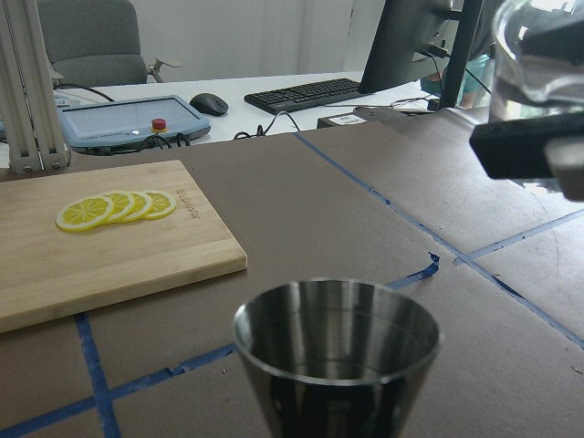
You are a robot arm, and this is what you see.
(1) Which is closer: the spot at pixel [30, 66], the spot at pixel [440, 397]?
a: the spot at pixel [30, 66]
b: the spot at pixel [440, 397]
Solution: b
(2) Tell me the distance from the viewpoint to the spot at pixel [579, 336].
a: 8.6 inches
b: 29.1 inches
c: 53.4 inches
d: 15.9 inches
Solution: d
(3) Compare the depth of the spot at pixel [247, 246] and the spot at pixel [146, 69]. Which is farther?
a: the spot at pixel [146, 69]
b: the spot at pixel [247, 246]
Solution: a
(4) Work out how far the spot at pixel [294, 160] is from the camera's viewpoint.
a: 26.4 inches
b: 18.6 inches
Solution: a
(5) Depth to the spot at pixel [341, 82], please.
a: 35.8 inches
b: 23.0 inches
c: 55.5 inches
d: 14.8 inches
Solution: c
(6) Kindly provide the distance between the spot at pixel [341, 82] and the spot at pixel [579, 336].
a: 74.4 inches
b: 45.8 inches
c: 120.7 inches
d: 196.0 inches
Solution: b
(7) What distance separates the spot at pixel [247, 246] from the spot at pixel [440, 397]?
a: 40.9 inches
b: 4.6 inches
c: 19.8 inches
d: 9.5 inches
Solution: d
